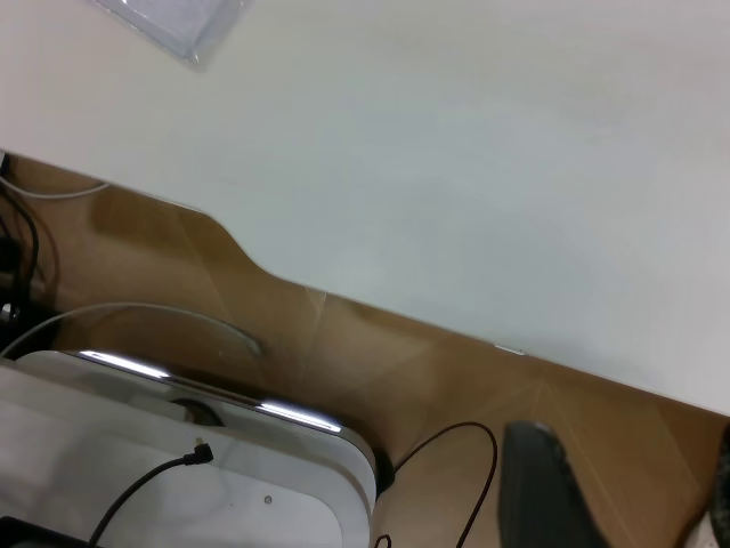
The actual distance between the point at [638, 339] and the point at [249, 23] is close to 29.9 cm.
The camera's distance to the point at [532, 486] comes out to 9.8 cm.
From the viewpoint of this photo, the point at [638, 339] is 40.9 cm away.
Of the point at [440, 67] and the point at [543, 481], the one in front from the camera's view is the point at [543, 481].
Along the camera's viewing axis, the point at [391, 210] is 41.7 cm out.
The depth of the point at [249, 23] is 42.3 cm.
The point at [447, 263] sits 41.5 cm from the camera.
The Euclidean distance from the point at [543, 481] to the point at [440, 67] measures 35.3 cm.
